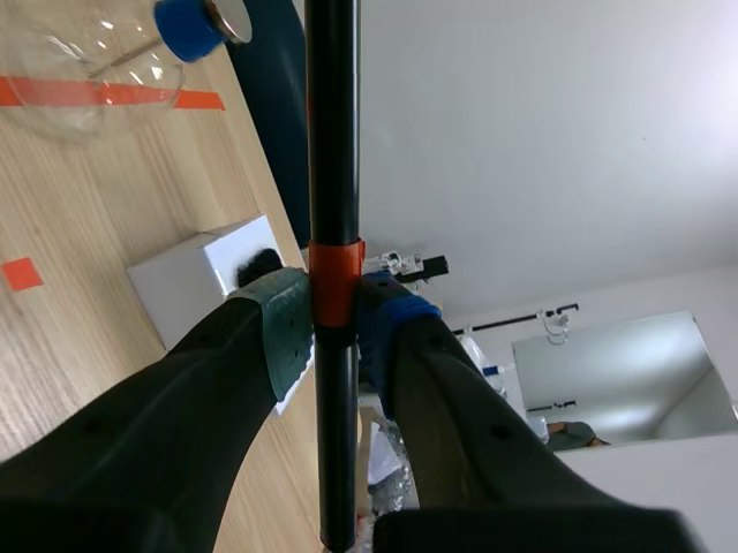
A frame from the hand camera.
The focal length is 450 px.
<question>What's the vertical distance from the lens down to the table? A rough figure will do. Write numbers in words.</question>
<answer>Twelve inches</answer>
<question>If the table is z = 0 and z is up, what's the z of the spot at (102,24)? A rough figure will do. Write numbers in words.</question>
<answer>Three inches</answer>
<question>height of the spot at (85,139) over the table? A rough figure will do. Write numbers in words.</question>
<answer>Zero inches</answer>
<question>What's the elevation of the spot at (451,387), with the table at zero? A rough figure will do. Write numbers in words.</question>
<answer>Eleven inches</answer>
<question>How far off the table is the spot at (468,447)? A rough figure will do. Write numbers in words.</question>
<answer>Eleven inches</answer>
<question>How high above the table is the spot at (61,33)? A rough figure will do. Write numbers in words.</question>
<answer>Two inches</answer>
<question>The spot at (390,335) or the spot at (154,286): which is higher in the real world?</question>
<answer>The spot at (390,335)</answer>
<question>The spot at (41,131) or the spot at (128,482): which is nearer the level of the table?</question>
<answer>The spot at (41,131)</answer>
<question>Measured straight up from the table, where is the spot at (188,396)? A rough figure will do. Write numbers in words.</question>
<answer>Nine inches</answer>
